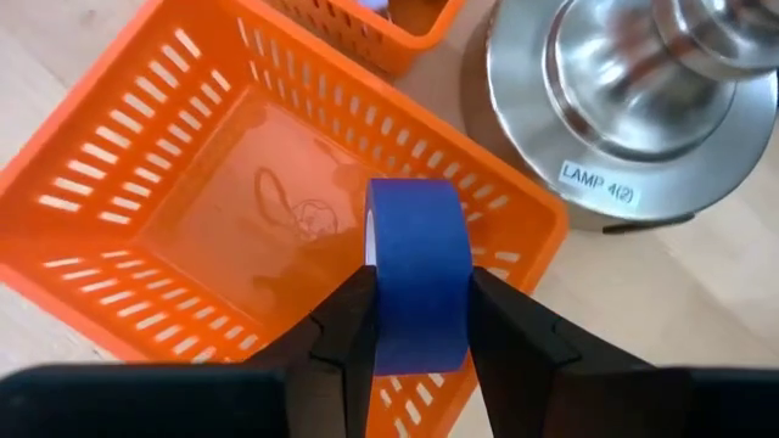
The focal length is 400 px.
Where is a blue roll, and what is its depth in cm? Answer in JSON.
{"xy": [418, 250], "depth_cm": 9.7}
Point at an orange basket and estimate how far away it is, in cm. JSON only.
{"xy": [183, 184], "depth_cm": 17.4}
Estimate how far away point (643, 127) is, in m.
0.15
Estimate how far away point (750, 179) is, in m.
0.20
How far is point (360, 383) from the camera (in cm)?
7.7
